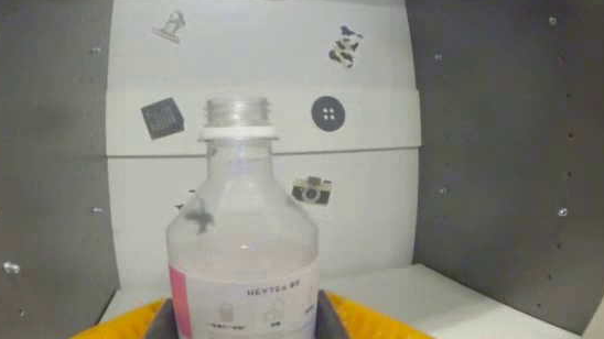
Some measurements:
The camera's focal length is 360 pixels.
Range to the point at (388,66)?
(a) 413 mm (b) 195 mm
(a)
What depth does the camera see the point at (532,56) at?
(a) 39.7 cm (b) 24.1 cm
(b)
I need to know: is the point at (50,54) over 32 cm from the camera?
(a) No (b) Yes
(a)
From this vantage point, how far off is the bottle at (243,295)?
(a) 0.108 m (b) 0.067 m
(a)
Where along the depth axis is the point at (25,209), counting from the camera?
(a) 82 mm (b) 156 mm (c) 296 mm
(b)
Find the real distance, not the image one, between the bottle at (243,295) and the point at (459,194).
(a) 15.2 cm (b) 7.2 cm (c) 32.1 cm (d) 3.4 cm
(c)
